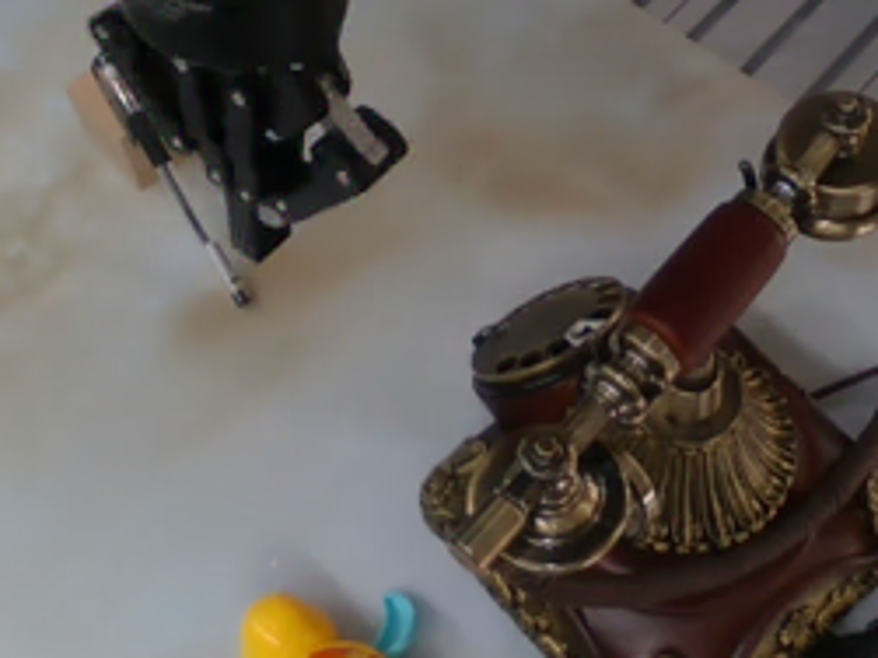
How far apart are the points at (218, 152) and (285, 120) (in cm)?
4.9
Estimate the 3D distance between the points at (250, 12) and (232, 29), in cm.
0.9
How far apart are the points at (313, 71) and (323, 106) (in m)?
0.014
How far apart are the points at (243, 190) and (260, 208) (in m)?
0.014
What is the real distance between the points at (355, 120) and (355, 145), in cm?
0.8
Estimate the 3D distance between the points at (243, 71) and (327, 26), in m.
0.040
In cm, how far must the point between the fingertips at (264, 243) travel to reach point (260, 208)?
3.3
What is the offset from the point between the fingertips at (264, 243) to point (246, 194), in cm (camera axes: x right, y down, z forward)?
0.3, -1.7, -4.2
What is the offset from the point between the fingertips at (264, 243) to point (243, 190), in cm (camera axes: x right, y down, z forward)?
0.2, -1.8, -4.2
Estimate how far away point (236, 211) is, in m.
0.609
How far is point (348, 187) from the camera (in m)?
0.549
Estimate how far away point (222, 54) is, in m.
0.509
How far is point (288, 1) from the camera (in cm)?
50.2
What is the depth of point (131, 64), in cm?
58.2
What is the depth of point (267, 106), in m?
0.549
